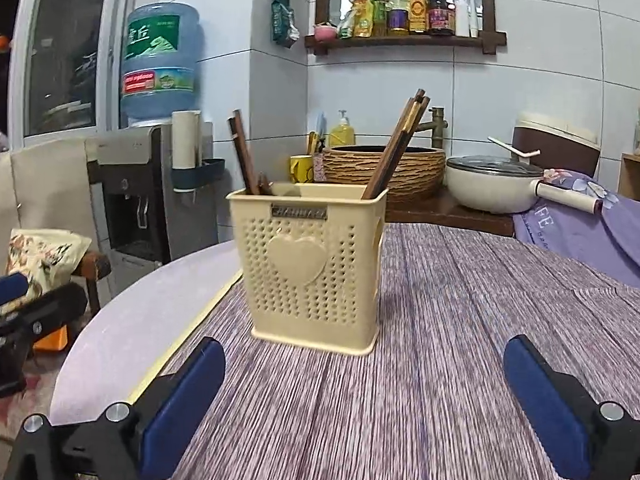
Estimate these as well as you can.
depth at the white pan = 81.5 centimetres
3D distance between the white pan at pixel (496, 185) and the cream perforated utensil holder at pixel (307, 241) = 65.4 centimetres
